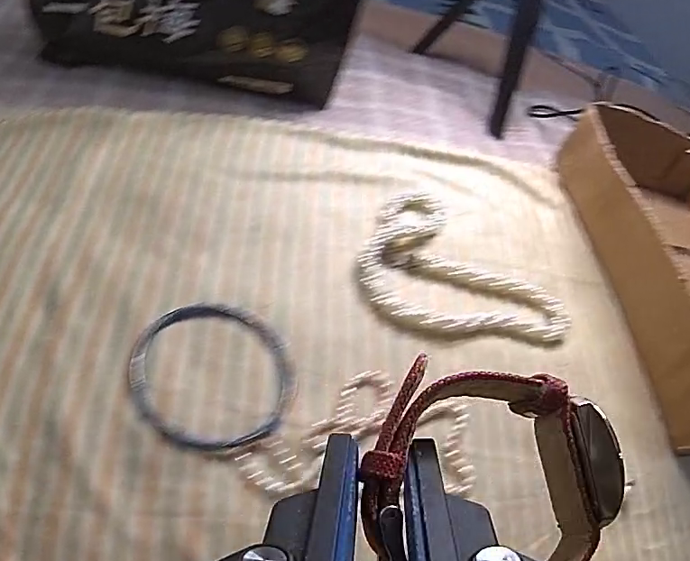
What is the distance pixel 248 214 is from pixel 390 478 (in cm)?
21.7

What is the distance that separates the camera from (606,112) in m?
0.389

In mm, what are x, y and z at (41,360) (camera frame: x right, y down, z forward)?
(-134, 33, 217)

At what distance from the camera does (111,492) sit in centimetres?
19.3

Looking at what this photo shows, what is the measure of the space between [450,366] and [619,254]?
5.86 inches

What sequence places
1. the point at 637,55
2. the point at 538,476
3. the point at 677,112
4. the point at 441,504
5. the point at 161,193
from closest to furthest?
the point at 441,504
the point at 538,476
the point at 161,193
the point at 677,112
the point at 637,55

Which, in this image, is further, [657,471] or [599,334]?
[599,334]

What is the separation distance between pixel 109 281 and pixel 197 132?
0.127 meters

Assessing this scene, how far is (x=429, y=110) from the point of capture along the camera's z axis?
16.94 inches

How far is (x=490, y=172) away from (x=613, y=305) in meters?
0.128

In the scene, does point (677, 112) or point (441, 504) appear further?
point (677, 112)

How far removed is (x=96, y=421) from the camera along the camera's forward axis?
0.208m

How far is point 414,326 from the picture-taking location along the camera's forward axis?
0.282 m

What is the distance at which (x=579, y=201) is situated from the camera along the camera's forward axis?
37.5cm

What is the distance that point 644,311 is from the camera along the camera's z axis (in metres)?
0.302

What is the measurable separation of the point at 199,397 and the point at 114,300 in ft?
0.210

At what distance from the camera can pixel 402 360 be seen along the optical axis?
0.879 ft

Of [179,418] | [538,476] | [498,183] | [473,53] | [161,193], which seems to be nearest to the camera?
[179,418]

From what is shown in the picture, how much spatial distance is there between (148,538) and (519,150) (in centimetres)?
38.8

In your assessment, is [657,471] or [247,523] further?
[657,471]

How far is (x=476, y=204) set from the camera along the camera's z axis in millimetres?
360

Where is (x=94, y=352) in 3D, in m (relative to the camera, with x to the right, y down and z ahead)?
(-0.111, 0.030, 0.227)

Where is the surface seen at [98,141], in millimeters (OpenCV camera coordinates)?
(-149, -85, 306)
